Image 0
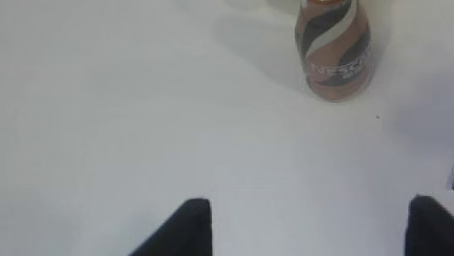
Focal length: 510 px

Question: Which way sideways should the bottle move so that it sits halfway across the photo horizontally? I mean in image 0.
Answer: Left.

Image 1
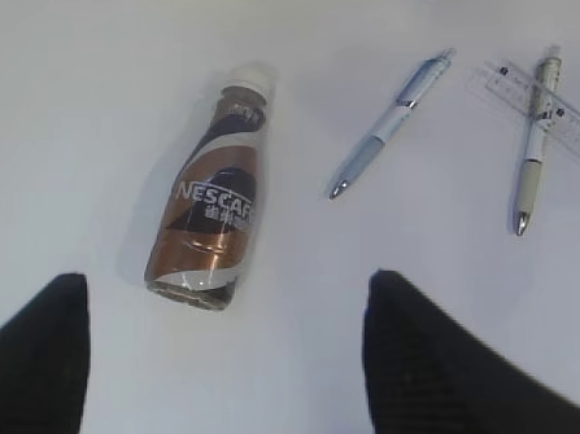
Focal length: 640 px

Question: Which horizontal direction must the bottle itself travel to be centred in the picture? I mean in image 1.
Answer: Right.

